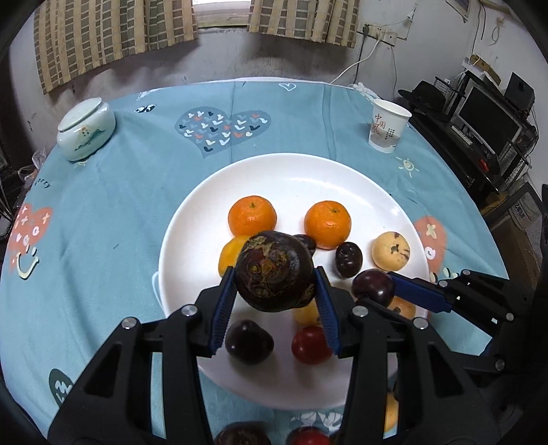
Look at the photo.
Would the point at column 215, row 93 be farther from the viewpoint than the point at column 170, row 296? Yes.
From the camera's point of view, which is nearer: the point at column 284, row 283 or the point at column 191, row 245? point at column 284, row 283
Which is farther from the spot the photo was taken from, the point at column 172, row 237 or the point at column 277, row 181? point at column 277, row 181
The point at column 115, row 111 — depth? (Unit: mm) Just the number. 322
